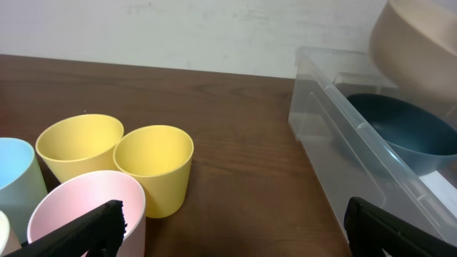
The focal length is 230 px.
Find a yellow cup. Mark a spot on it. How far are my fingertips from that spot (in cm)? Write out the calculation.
Where the fingertips would meet: pixel (227, 211), depth ≈ 9.5 cm
Yellow cup: pixel (154, 150), depth ≈ 27.4 cm
Forward = object depth - fingertip depth = 27.4 - 9.5 = 17.9 cm
Right of the fingertips ≈ -8.9 cm
Down from the fingertips ≈ -0.9 cm
Distance = √(forward² + right² + down²) = √(17.9² + (-8.9)² + (-0.9)²) = 20.0 cm
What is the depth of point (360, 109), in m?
0.418
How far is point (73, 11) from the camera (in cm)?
51.5
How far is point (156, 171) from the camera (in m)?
0.287
